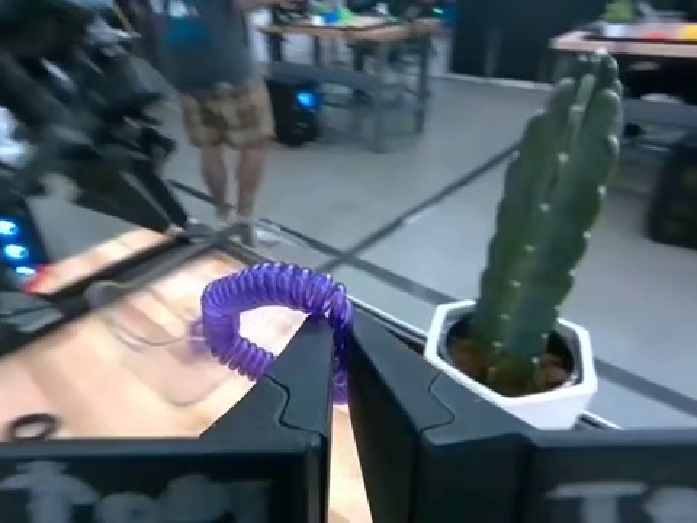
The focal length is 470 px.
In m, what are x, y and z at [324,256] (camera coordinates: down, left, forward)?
(-0.027, 0.132, 2.468)

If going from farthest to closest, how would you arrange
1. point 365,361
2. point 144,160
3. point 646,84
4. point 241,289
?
point 646,84, point 144,160, point 241,289, point 365,361

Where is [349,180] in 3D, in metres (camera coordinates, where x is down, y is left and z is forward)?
(-0.558, 0.005, 3.284)

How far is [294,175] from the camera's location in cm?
341.6

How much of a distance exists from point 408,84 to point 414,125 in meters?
0.331

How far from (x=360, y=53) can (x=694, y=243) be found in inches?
99.13

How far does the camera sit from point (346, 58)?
3.845 metres

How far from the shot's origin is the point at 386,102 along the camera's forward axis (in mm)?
3693

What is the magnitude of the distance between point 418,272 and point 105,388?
6.235 feet

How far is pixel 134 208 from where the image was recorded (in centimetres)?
36.9

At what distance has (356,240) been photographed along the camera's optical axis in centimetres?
260.8

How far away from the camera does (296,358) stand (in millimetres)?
80

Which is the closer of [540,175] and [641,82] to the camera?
[540,175]

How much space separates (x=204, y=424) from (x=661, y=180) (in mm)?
2525

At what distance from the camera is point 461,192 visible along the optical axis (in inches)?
121.79

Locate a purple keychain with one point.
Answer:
(267, 314)

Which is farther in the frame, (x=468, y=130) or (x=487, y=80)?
(x=487, y=80)

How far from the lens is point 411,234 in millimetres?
2644
